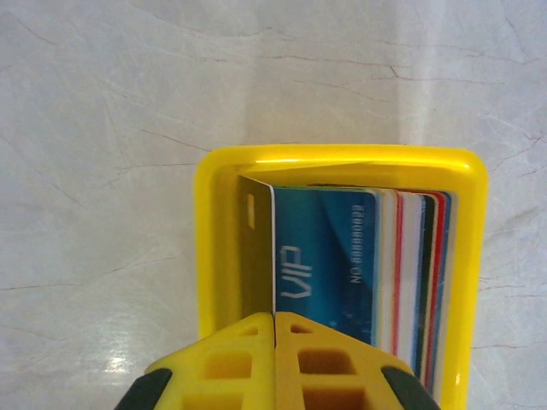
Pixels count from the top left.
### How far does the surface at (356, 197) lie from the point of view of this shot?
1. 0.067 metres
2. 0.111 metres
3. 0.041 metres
2.

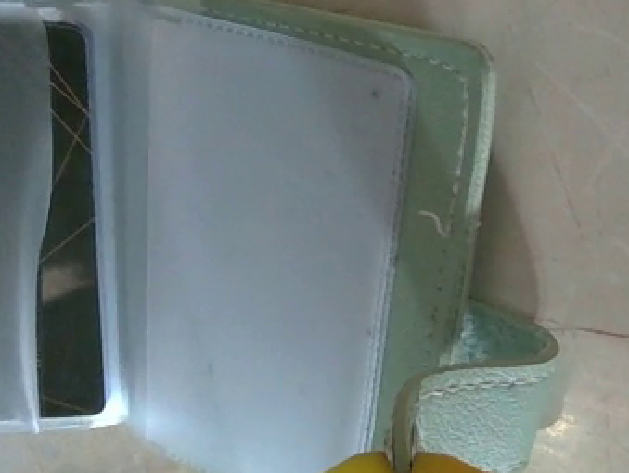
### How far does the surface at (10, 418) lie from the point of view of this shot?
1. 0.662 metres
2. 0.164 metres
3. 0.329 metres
2.

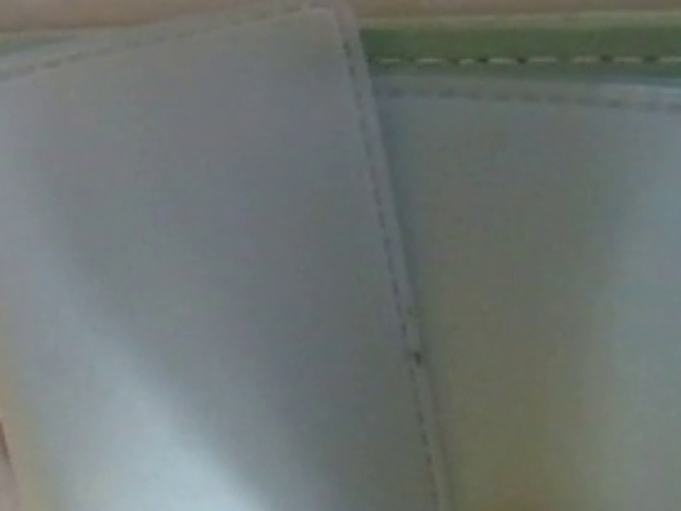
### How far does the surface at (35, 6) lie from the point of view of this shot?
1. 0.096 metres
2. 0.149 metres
1.

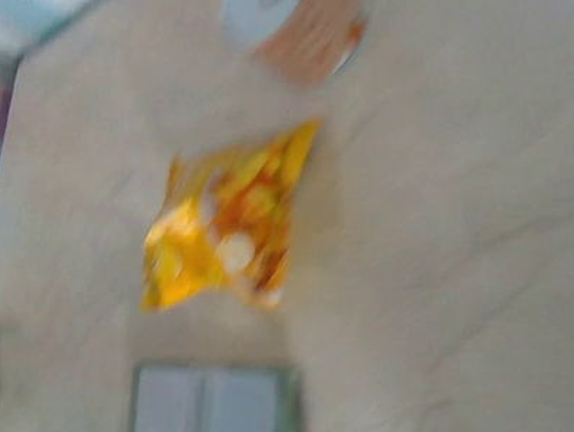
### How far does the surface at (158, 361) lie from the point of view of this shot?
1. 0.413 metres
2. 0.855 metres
1.

